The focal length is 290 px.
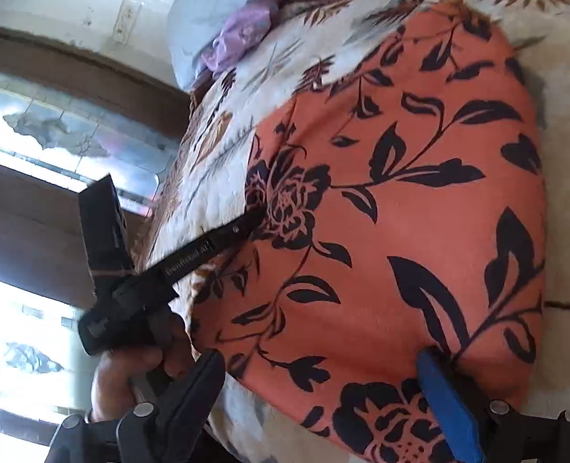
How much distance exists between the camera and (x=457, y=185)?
108mm

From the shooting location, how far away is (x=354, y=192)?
0.155 m

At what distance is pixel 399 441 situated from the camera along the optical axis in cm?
8.6

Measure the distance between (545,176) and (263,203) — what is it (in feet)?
0.632

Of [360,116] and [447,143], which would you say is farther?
[360,116]

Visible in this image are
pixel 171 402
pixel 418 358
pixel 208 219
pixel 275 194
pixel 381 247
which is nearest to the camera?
pixel 171 402

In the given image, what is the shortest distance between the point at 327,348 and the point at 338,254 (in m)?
0.051

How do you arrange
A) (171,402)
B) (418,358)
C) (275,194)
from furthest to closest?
(275,194), (418,358), (171,402)

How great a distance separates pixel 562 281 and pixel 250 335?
17.4 cm

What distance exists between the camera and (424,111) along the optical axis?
136 millimetres

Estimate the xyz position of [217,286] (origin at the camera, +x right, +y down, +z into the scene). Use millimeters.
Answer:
(-54, 42, 217)

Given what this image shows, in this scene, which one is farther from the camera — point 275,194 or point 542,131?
point 275,194

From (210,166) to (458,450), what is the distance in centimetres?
46.6

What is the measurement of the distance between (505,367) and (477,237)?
52 millimetres

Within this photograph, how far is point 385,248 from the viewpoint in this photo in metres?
0.130

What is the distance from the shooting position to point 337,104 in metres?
0.196

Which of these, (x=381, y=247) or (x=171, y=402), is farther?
(x=381, y=247)

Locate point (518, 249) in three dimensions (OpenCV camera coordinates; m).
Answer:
(0.086, 0.004, 0.080)

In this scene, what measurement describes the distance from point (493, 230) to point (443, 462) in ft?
0.306

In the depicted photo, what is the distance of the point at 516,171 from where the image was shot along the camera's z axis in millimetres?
87

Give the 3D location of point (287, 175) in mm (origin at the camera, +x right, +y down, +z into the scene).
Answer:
(1, -42, 211)

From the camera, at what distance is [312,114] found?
0.212 m

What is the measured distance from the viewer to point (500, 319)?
0.078 meters
